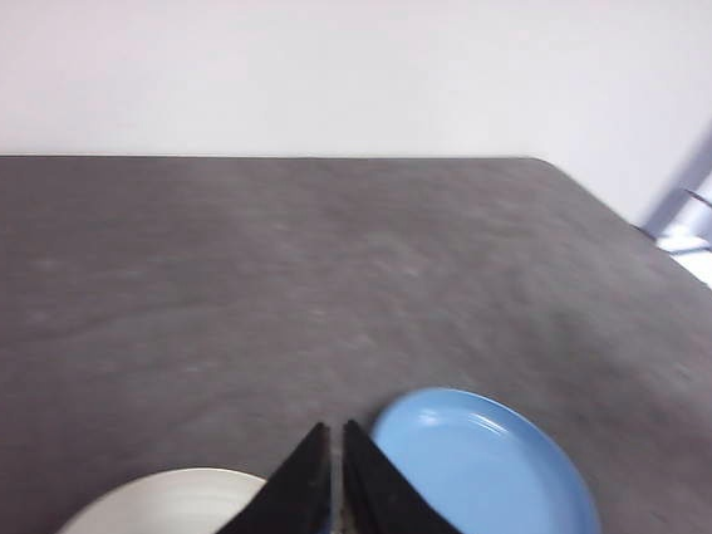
(1) In the left-right direction, how far is the blue plate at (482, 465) from the fingers?
A. 13.0 centimeters right
B. 13.0 centimeters left
Solution: A.
(2) In the tool frame, what's the up-or-down component of the offset to the blue plate from the tool axis?
A. 24.8 centimeters up
B. 24.8 centimeters down
Solution: B.
(3) how much further does the gripper need to advance to be level with the blue plate
A. 9.0 centimeters
B. 32.6 centimeters
C. 17.1 centimeters
D. 62.3 centimeters
Solution: B.
